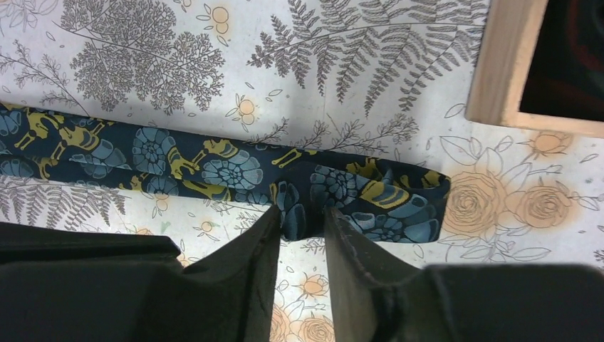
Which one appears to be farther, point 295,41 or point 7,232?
point 295,41

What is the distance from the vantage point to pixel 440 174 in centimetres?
17.4

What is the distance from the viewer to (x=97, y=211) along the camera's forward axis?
248 mm

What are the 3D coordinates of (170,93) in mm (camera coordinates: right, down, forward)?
(-93, -56, 213)

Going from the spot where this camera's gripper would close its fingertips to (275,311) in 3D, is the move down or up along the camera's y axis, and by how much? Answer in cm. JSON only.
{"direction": "down", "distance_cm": 8.6}

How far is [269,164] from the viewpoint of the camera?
19.5 cm

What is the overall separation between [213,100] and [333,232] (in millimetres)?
142

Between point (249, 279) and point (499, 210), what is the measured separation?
17.6cm

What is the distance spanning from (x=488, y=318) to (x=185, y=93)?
21.8cm

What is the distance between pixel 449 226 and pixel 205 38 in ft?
0.651

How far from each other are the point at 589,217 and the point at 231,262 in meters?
0.208

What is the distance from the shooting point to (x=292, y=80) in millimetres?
195

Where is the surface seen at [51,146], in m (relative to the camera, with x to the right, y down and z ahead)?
(-0.190, -0.021, 0.228)

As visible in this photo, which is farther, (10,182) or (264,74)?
(10,182)

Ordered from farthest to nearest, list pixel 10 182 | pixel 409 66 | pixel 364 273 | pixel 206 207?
pixel 10 182
pixel 206 207
pixel 409 66
pixel 364 273

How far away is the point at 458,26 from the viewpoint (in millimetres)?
170

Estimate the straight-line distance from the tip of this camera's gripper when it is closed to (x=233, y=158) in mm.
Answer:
71

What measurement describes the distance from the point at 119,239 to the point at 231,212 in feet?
0.321

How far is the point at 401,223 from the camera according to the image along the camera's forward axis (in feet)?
0.490

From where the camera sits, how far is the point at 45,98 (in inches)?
9.25

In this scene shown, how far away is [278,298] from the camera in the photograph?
230 millimetres

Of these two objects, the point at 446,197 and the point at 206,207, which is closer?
the point at 446,197

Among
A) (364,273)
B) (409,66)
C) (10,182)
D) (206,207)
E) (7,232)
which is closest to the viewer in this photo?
(364,273)

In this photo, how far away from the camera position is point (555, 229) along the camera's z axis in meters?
0.182

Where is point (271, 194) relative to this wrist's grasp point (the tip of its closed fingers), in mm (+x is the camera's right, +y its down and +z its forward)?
(-20, -6, 42)

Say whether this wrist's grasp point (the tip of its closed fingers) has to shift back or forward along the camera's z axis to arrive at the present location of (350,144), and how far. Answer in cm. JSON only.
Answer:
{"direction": "forward", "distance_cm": 4.7}

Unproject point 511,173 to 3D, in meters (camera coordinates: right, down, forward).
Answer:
(0.122, -0.001, 0.180)
